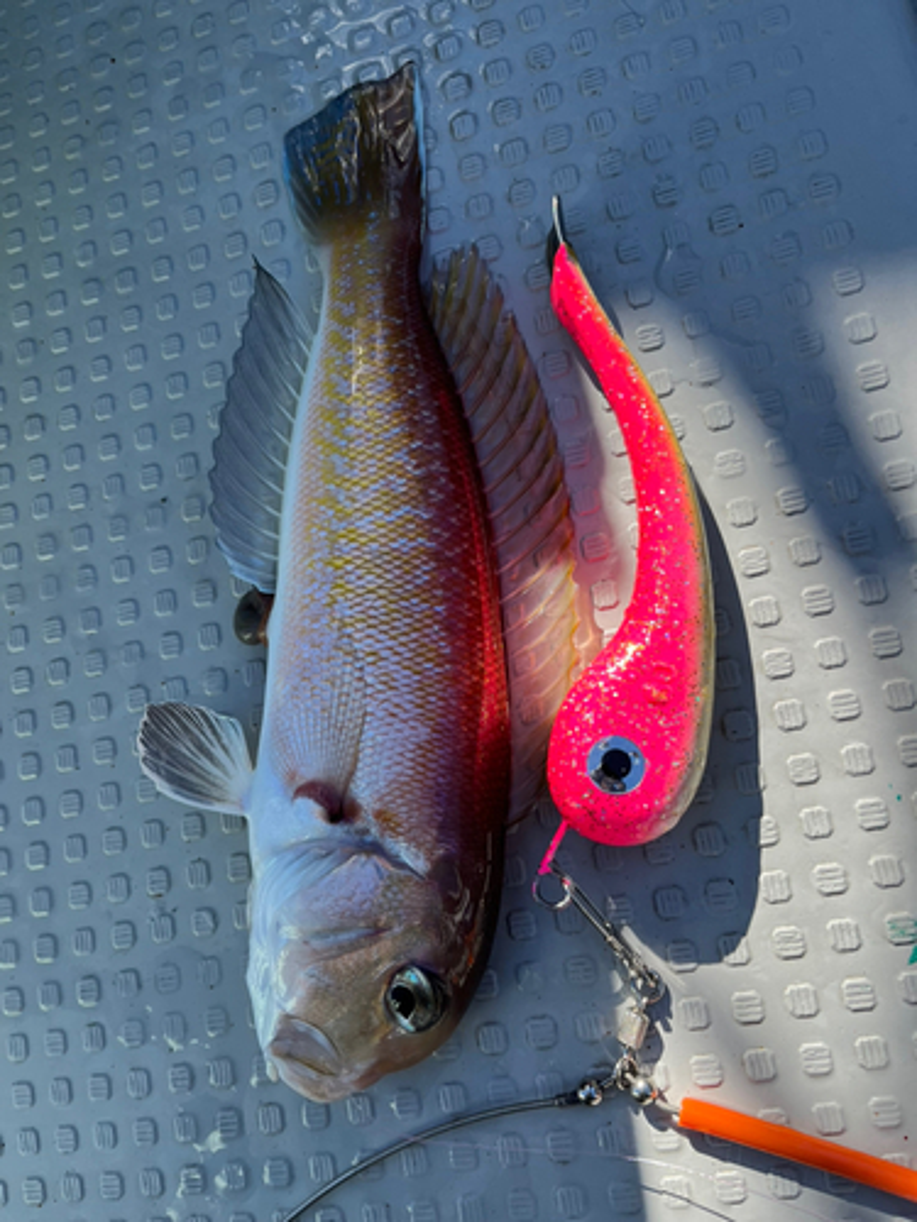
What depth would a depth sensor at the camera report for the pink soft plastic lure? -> 402 mm, roughly.
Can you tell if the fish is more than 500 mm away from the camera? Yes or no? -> No.
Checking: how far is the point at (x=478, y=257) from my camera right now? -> Its depth is about 459 mm.
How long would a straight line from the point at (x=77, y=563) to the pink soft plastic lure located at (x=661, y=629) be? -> About 205 mm apart.
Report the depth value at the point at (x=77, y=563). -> The depth is 486 mm.
